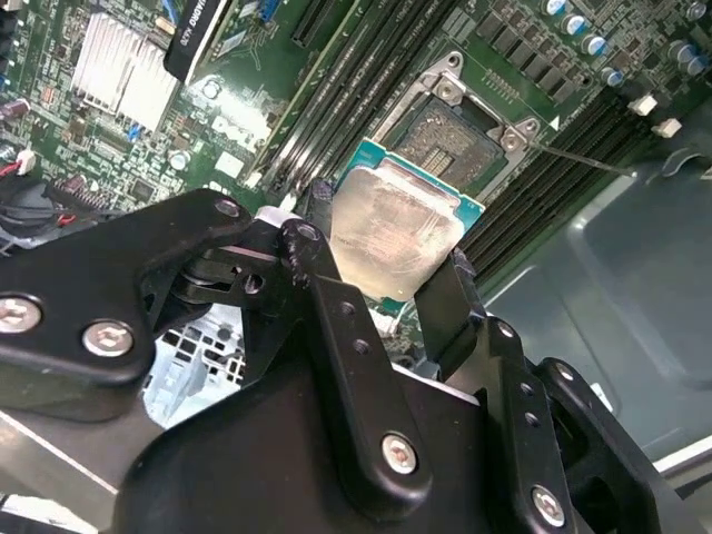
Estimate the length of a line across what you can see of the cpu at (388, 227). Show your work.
Physical size ≈ 4.2 cm
Opposite edges: (333, 194), (443, 261)
Apparent size = sqrt((443 - 333)^2 + (261 - 194)^2) = 129 px
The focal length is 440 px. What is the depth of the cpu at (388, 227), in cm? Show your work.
Distance from the camera = focal length * physical size / apparent size = 440 * 4.2 / 129 = 14.3 cm
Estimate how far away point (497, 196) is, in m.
0.260
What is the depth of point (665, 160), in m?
0.230
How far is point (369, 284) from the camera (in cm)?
15.4
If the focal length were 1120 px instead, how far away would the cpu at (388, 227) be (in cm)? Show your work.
Distance from the camera = focal length * physical size / apparent size = 1120 * 4.2 / 129 = 36.5 cm
